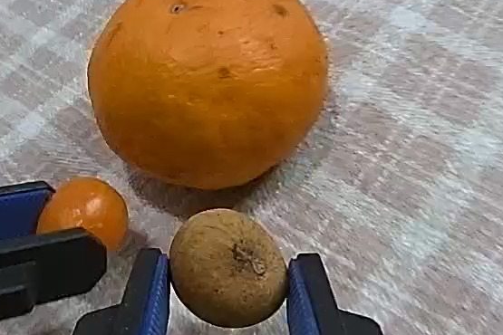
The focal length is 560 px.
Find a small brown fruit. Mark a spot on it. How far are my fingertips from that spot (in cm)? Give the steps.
Where the fingertips would meet: at (226, 281), depth ≈ 12.9 cm
Small brown fruit: at (229, 272), depth ≈ 11.2 cm
Ahead = object depth - fingertip depth = 11.2 - 12.9 = -1.7 cm
Right of the fingertips ≈ 0.0 cm
Down from the fingertips ≈ -0.7 cm
Total distance = √(ahead² + right² + down²) = √((-1.7)² + 0.0² + (-0.7)²) = 1.8 cm
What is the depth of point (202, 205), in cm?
17.6
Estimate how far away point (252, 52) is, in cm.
14.6
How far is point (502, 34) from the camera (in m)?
0.189
